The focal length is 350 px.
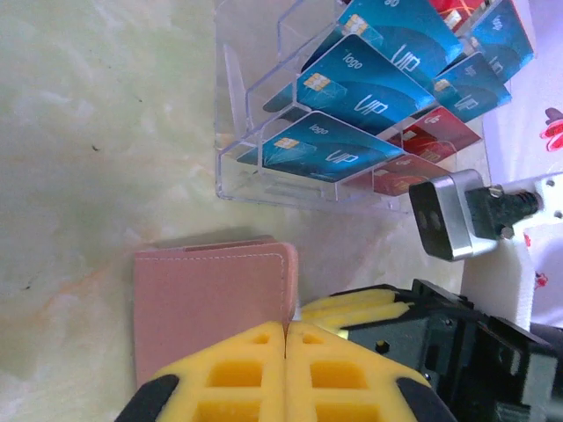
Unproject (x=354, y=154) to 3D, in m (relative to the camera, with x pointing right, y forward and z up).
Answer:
(0.041, 0.196, 0.032)

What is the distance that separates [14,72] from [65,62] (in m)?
0.02

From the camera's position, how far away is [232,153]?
181 mm

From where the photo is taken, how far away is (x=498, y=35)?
0.21 m

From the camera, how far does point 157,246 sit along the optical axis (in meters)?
0.14

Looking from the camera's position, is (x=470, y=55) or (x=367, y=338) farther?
(x=470, y=55)

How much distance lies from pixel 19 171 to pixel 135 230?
43mm

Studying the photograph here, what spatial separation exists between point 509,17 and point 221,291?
227 mm

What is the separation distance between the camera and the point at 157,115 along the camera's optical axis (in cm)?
15.3

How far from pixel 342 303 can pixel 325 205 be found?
0.07 m

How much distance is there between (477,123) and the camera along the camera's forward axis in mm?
576

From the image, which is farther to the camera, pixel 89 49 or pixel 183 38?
pixel 183 38

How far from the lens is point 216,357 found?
70mm

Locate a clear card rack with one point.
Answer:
[255, 180]

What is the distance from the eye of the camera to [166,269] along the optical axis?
11.8 centimetres

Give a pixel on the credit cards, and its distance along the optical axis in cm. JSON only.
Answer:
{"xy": [351, 88], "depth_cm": 16.5}

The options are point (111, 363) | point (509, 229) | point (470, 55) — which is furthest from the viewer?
point (470, 55)

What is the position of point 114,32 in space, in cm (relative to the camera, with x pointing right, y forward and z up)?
(-7.0, 14.3, 7.4)

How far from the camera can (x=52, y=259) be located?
117 mm
